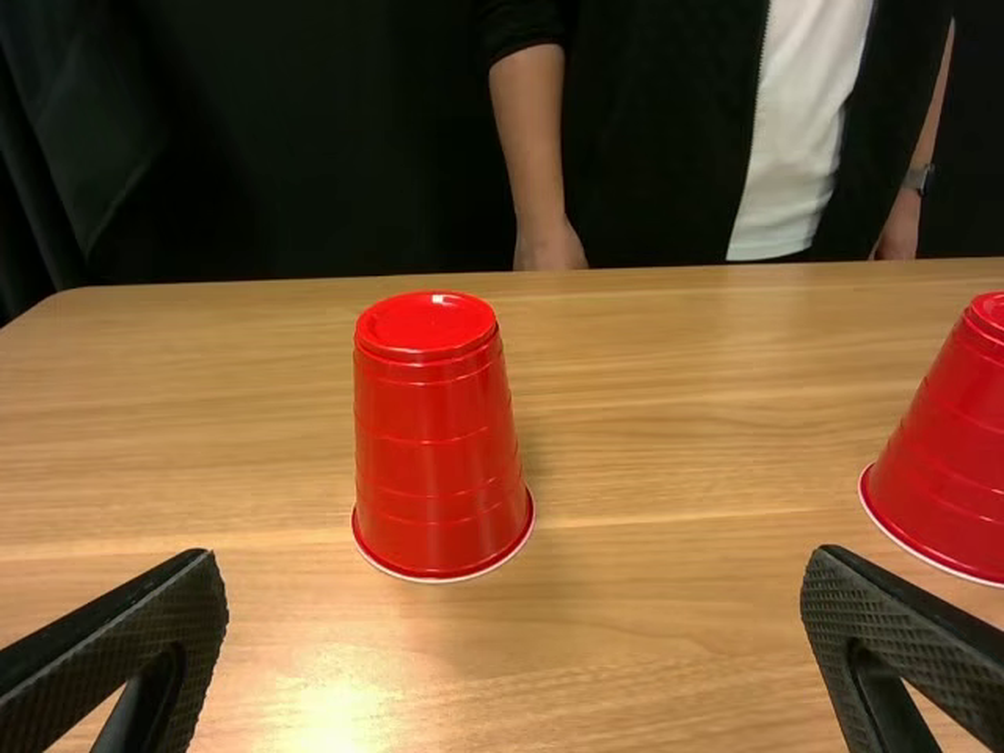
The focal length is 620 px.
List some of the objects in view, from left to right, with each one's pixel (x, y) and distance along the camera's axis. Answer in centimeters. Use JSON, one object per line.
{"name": "red plastic cup", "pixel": [443, 494], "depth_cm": 26.9}
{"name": "red plastic cup", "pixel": [935, 487], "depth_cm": 28.5}

